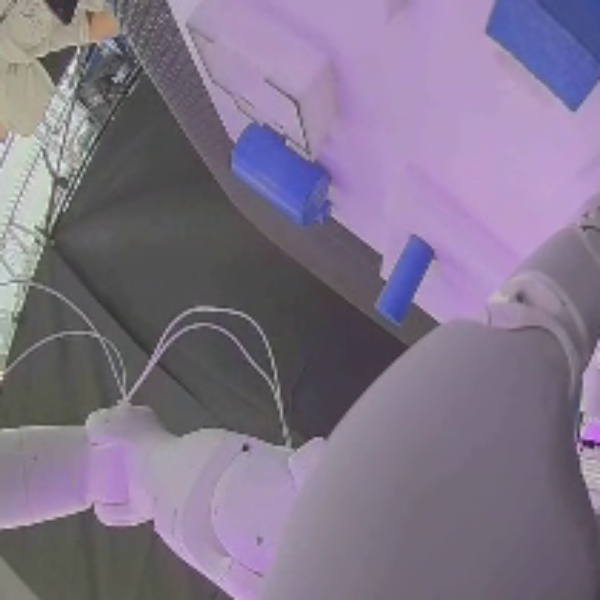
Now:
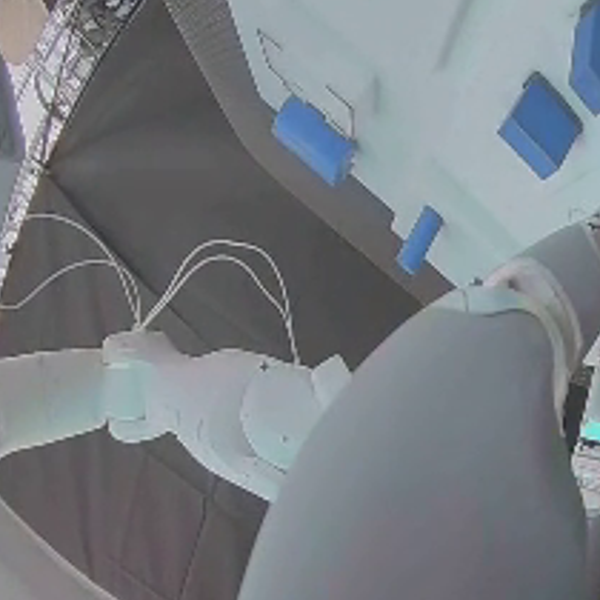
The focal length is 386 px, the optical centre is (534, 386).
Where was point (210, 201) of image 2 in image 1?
[205, 268]
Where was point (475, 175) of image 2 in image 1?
[466, 175]
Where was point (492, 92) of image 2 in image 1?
[479, 19]
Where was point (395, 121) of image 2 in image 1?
[361, 121]
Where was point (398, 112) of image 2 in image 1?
[362, 107]
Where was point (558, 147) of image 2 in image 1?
[594, 50]
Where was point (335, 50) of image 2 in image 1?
[278, 33]
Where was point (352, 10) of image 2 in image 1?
out of view
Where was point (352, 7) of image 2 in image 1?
out of view
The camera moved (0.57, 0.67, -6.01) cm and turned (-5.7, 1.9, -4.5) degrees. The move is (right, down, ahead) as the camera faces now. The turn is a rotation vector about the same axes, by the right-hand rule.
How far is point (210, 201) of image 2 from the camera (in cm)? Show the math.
In image 1: (205, 268)
Lens distortion: too large to triangulate
Depth ≈ 85.5 cm
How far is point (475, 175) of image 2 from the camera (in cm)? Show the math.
In image 1: (466, 175)
Lens distortion: too large to triangulate
Depth ≈ 20.1 cm
